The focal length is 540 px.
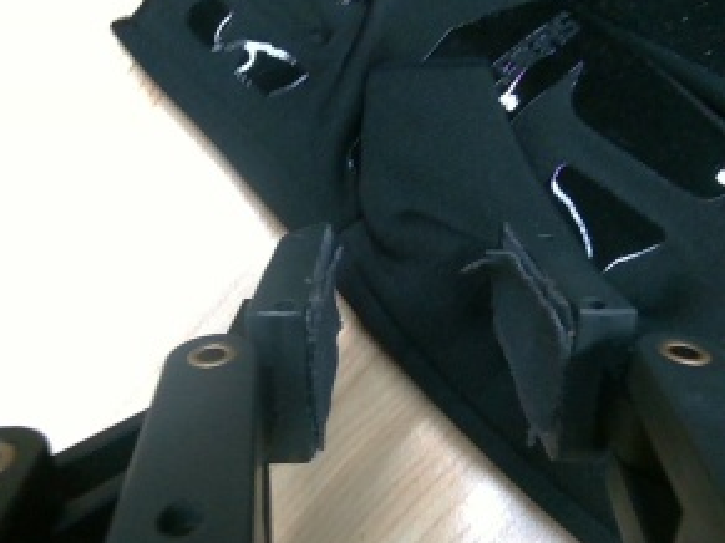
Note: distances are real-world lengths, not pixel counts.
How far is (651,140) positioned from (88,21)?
0.140 m

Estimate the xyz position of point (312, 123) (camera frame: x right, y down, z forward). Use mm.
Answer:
(-10, -31, 115)

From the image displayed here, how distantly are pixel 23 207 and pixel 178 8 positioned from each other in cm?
5.6

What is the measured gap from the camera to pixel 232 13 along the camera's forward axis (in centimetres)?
11.8

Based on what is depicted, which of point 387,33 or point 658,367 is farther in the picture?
point 387,33

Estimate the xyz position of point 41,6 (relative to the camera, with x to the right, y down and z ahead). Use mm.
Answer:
(-81, -67, 138)

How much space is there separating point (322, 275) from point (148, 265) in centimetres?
5.2

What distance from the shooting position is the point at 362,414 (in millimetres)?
116

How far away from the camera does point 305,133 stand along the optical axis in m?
0.114

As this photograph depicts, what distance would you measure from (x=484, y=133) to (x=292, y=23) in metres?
0.049

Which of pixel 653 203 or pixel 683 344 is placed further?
pixel 653 203

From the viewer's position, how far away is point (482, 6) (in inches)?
4.95

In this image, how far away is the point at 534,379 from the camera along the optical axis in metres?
0.083

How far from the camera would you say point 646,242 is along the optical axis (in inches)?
4.41

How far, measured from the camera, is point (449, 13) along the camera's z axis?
0.124m

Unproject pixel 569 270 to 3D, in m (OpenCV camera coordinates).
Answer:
(0.032, 0.000, 0.083)

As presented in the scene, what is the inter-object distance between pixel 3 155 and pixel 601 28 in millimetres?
144

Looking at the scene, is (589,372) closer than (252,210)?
Yes

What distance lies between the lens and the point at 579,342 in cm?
7.2

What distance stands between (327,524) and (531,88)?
0.344 feet

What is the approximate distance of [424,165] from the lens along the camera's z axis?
0.112 metres

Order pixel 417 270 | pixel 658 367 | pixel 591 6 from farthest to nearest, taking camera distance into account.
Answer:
pixel 591 6
pixel 417 270
pixel 658 367

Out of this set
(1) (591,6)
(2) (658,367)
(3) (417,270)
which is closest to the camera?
(2) (658,367)
